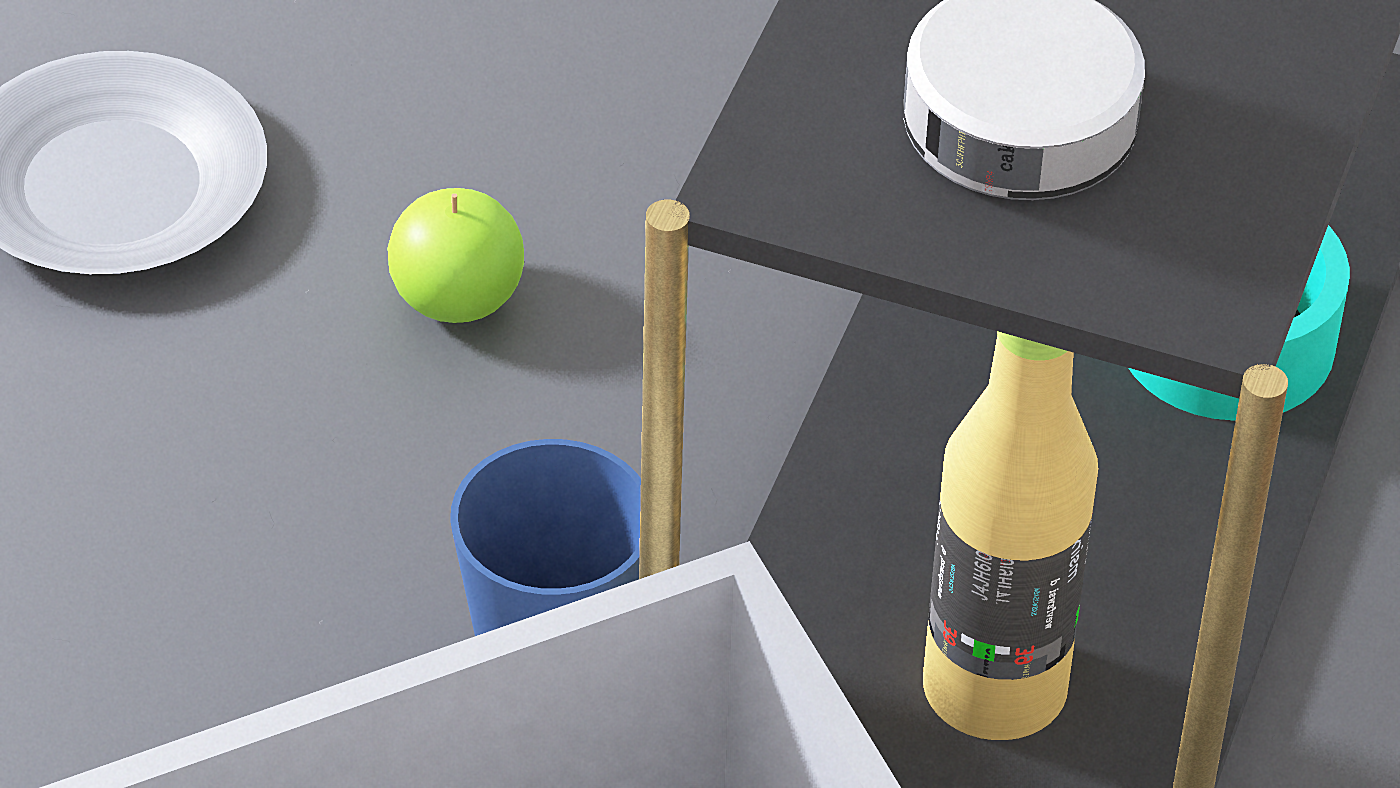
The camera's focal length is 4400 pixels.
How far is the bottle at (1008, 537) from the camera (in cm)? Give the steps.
True span ~ 5.9 cm
Edge pixels: (937, 528), (1087, 547)
Span in the image = sqrt((1087 - 937)**2 + (547 - 528)**2) = 151 px
Depth = focal length * true span / span in the image = 4400 * 5.9 / 151 = 171.9 cm
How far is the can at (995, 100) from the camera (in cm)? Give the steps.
True span ~ 8.4 cm
Edge pixels: (904, 100), (1141, 100)
Span in the image = 1141 - 904 = 237 px
Depth = focal length * true span / span in the image = 4400 * 8.4 / 237 = 155.9 cm
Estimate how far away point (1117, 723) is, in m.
1.800
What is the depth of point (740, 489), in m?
1.896
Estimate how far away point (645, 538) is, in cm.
168.7
